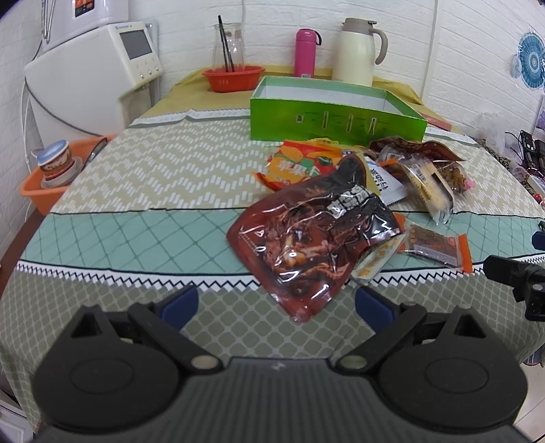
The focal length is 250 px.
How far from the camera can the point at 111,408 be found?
3.4 cm

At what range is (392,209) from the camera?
0.880ft

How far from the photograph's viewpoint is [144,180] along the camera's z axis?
291 mm

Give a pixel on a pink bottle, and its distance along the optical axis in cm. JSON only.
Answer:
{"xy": [307, 53], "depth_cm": 63.0}

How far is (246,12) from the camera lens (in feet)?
1.906

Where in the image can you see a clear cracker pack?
[427, 186]

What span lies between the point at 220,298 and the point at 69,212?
24.4 cm

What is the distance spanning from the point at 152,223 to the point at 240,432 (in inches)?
9.33

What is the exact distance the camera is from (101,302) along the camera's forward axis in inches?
6.45

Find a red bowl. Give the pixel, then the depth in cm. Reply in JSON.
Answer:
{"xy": [233, 78], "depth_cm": 58.7}

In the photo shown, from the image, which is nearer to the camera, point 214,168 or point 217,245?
point 217,245

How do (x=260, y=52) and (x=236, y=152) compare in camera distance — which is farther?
(x=260, y=52)

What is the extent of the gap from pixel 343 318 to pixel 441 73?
3.336 ft

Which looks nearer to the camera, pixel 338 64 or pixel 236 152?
pixel 236 152

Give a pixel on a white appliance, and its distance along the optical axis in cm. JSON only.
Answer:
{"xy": [95, 78], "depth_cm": 46.8}

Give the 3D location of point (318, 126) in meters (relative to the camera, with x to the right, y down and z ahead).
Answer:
(0.056, -0.148, 0.352)

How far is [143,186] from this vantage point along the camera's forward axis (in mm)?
278

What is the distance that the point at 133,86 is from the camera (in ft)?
1.701

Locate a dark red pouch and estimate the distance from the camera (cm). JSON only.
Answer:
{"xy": [317, 235], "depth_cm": 20.1}

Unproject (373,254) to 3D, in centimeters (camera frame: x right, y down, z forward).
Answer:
(7.4, 2.2, 19.3)

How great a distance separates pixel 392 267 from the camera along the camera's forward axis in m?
0.206

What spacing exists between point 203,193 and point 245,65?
2.088 feet

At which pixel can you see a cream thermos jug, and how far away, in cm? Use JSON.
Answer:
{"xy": [358, 51], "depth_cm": 58.9}
